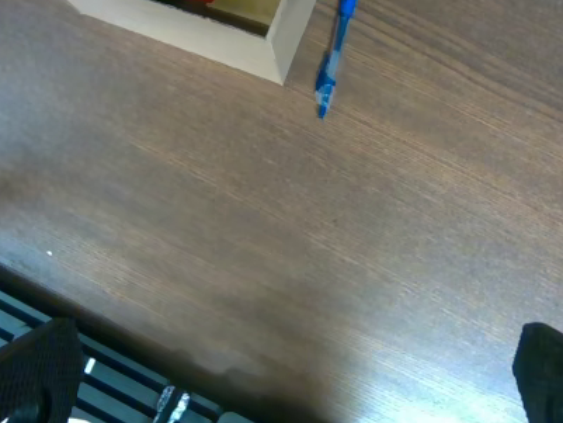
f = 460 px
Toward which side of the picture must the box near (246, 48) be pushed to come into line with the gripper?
right
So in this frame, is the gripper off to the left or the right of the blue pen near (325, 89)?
left
